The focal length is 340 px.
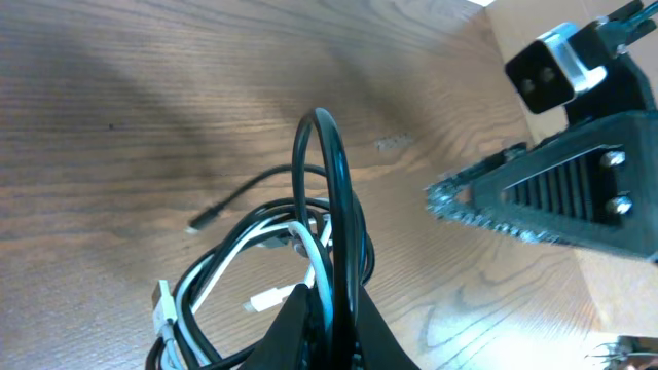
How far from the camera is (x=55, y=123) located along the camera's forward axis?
24.1 cm

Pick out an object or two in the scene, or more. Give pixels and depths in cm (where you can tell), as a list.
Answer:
- cables [307,236]
- small white plug [261,301]: 29.2 cm

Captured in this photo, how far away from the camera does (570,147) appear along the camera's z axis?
0.153m

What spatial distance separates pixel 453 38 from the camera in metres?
0.670

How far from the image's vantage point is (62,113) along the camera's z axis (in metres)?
0.245

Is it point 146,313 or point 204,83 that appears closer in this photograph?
point 146,313

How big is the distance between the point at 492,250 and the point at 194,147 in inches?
19.41

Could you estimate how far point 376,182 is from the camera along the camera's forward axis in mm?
428

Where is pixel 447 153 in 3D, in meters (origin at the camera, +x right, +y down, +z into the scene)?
(0.190, -0.052, 0.546)

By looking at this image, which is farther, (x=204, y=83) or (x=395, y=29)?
(x=395, y=29)

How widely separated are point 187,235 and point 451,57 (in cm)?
58.6

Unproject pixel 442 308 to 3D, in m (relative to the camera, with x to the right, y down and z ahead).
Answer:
(0.149, 0.165, 0.445)

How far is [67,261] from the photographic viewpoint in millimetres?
226

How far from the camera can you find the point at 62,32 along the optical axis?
0.258m

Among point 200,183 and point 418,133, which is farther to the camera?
point 418,133

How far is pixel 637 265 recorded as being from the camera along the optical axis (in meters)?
0.702

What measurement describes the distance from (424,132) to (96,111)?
0.421 metres

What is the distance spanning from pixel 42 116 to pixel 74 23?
0.281 feet
